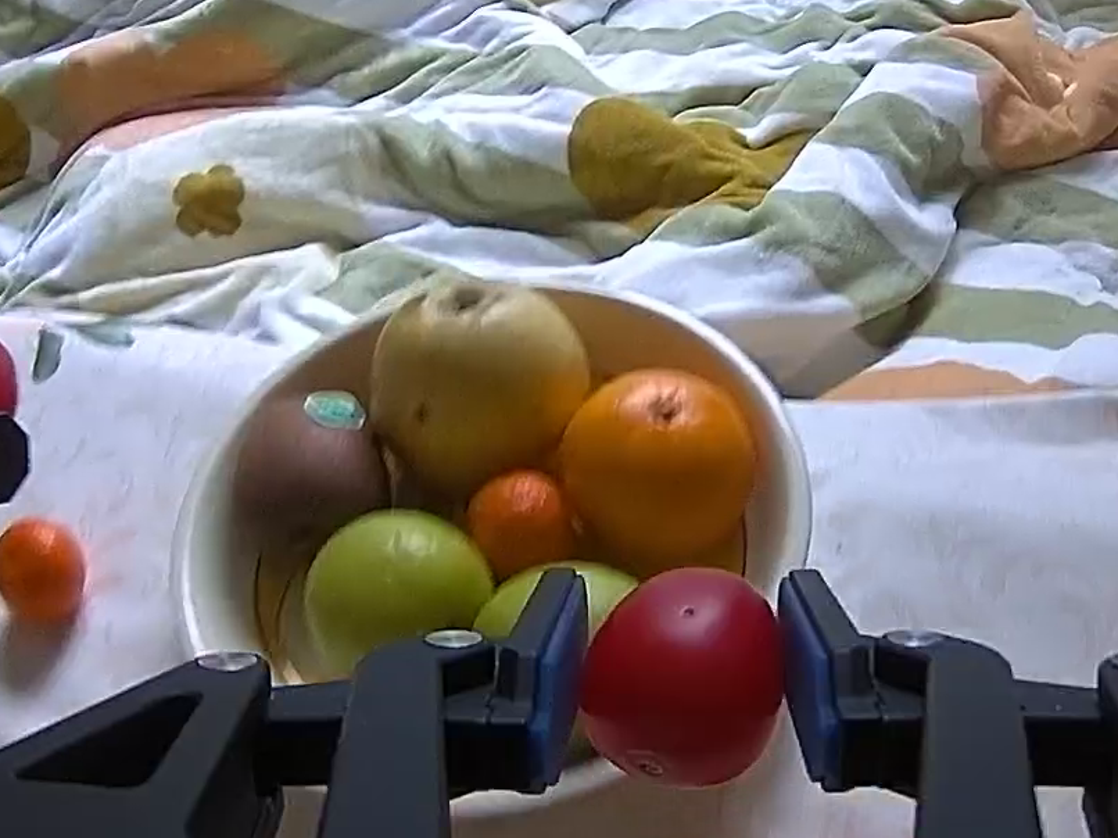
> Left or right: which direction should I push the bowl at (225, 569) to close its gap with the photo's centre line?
right
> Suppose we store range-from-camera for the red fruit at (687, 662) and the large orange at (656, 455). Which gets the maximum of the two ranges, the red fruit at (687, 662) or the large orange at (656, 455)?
the large orange
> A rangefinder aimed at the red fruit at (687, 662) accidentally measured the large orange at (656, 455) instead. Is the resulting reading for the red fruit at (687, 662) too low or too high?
too high
